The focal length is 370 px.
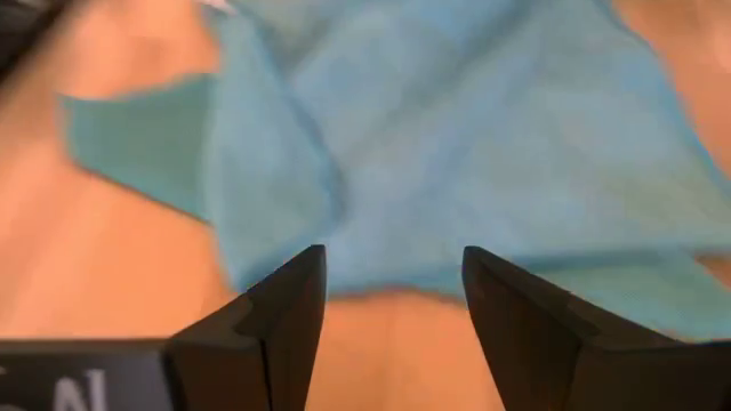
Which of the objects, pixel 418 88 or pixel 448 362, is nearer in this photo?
pixel 448 362

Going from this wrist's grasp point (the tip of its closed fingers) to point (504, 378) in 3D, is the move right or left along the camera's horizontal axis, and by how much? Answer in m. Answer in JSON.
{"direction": "right", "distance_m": 0.023}

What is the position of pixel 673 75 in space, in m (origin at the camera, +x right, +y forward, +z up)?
(0.235, 0.283, 0.101)

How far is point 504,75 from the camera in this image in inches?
10.89

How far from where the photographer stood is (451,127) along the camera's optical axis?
249 mm

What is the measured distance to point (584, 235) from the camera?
0.210 meters

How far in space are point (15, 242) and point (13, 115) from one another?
0.101 meters

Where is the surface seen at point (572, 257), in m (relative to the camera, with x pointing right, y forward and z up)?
(0.113, 0.203, -0.028)

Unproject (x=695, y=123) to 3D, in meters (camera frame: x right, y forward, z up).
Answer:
(0.229, 0.257, 0.058)

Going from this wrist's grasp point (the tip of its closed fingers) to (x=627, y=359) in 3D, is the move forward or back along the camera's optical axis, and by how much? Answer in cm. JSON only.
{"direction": "back", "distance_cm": 5.6}

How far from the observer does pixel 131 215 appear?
20.9 cm

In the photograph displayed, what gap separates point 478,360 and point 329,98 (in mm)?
188

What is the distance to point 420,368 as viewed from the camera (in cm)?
17.2

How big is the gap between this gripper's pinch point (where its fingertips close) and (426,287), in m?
0.088

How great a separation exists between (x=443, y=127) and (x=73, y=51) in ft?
0.922

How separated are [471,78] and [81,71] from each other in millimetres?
284

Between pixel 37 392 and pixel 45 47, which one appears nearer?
pixel 37 392

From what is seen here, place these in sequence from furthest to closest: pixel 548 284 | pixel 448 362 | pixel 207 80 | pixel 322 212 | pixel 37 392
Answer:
pixel 207 80 → pixel 322 212 → pixel 448 362 → pixel 548 284 → pixel 37 392

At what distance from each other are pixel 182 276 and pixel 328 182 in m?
0.094

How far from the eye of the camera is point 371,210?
0.703 ft

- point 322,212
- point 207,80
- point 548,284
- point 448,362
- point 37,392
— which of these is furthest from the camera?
point 207,80

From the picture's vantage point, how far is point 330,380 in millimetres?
169

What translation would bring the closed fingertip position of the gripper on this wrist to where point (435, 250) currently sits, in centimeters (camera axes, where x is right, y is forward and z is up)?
(2.7, 9.4, -0.5)

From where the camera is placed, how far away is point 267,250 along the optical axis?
0.656ft

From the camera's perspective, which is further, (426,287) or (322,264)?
(426,287)

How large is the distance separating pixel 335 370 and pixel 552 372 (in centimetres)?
12.1

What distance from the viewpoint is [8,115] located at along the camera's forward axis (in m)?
0.243
